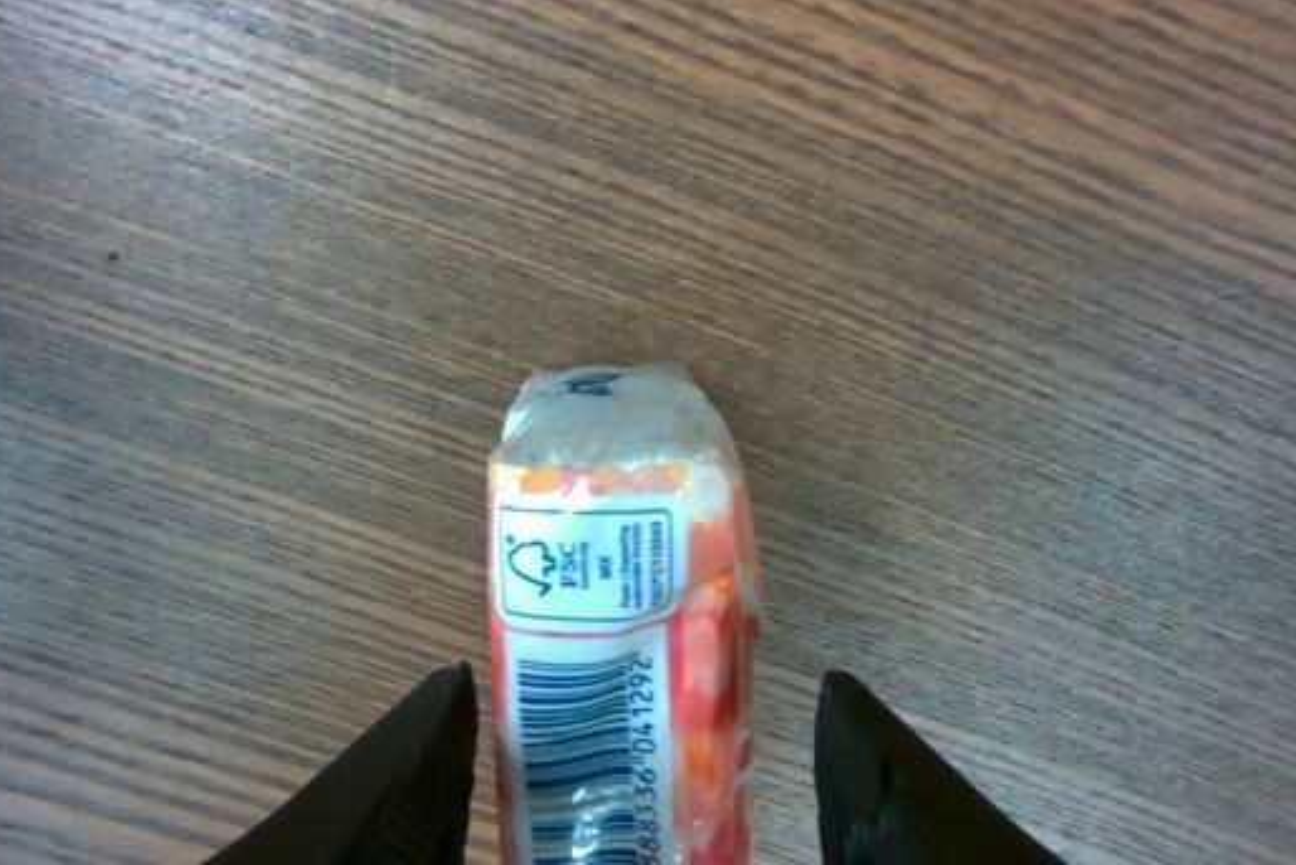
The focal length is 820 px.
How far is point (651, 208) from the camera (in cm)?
11.9
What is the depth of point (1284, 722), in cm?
13.7
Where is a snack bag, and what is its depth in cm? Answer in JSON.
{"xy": [621, 520], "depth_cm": 7.7}
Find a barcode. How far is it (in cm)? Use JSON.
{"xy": [588, 737], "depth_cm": 7.8}
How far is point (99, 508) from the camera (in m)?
0.130
